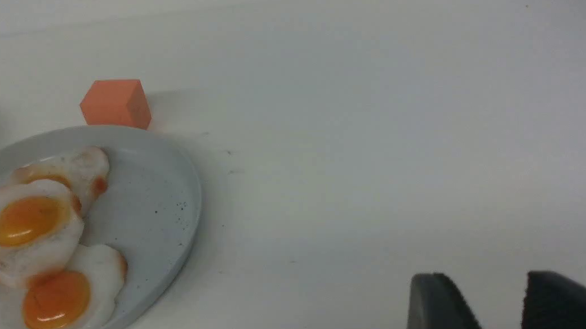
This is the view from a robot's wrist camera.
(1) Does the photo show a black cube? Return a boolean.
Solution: False
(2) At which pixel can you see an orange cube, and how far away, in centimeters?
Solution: (115, 103), 36.6 cm
